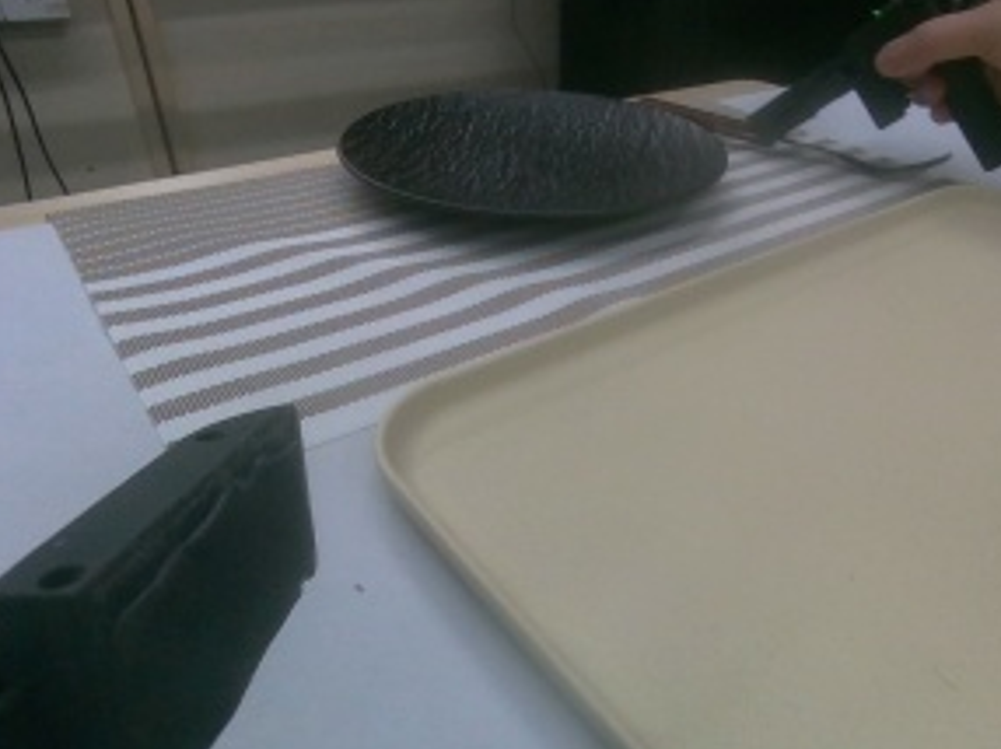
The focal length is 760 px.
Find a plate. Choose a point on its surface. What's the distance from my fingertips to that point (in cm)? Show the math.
Where the fingertips would meet: at (657, 428), depth ≈ 11.2 cm
Plate: at (498, 152), depth ≈ 43.5 cm
Forward = object depth - fingertip depth = 43.5 - 11.2 = 32.3 cm
Right of the fingertips ≈ -6.0 cm
Down from the fingertips ≈ -14.0 cm
Total distance = √(forward² + right² + down²) = √(32.3² + (-6.0)² + (-14.0)²) = 35.7 cm
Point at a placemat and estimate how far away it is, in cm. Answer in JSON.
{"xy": [285, 288], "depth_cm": 30.9}
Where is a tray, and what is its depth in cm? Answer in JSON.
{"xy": [715, 481], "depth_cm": 22.1}
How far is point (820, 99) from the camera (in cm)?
44.1
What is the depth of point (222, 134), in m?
1.406
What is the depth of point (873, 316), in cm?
30.8
